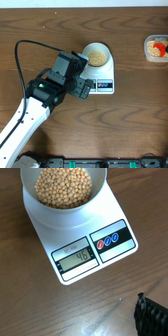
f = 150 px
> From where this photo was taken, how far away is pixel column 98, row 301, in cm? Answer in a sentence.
I'd estimate 27.1 cm.
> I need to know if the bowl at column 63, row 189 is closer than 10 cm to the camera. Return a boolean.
false
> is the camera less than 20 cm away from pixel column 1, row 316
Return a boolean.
false
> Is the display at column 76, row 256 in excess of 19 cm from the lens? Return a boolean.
true
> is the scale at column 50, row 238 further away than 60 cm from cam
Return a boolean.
false
